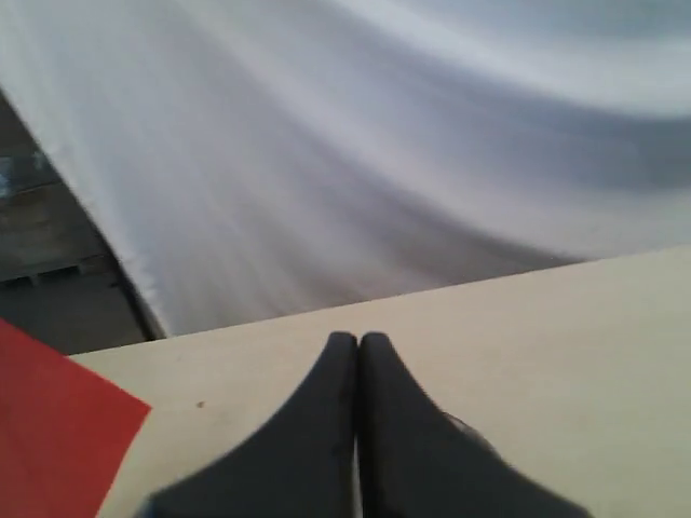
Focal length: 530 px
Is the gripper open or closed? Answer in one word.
Closed

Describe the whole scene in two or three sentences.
Dark gripper fingers reach up from the bottom of the view, held together over a pale cream surface. A flat red item with a pointed corner pokes in at the left edge. Behind the surface hangs a large whitish sheet, with a dim area visible to its left.

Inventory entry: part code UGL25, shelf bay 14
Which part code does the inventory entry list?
Part code UGL25

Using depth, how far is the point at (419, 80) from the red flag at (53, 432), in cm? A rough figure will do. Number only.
87

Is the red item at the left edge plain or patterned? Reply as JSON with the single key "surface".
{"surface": "plain"}

